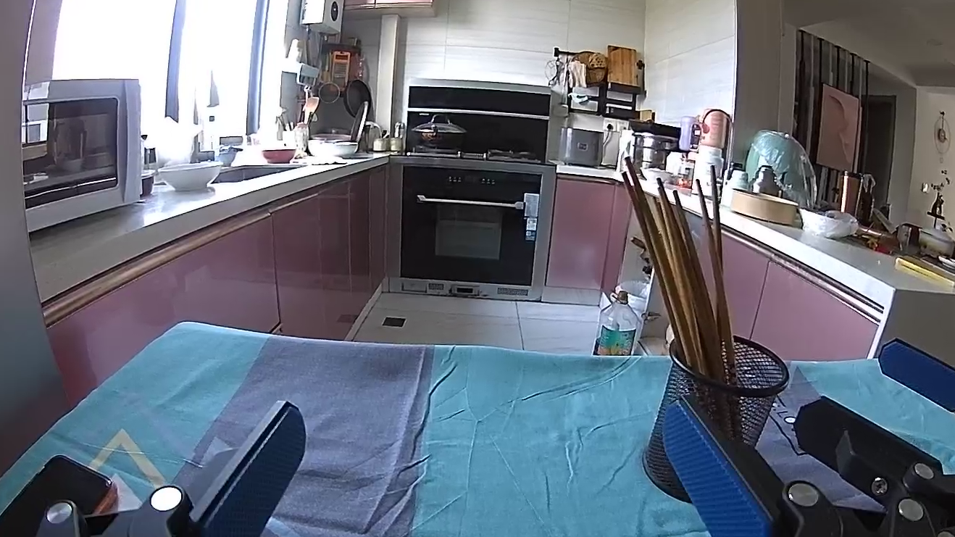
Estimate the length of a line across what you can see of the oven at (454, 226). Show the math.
Physical size ≈ 85.5 cm
Opposite edges: (398, 223), (549, 232)
Size in pixels = √((549 − 398)² + (232 − 223)²) = 151 px
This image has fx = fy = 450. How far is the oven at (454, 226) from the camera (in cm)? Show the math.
Depth = focal length × physical size ÷ size in pixels = 450 × 85.5 ÷ 151 = 254.8 cm
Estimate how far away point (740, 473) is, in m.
0.072
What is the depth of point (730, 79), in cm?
159.9
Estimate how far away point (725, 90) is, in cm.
165.9
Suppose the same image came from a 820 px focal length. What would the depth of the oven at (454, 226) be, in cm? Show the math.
Depth = focal length × physical size ÷ size in pixels = 820 × 85.5 ÷ 151 = 464.3 cm
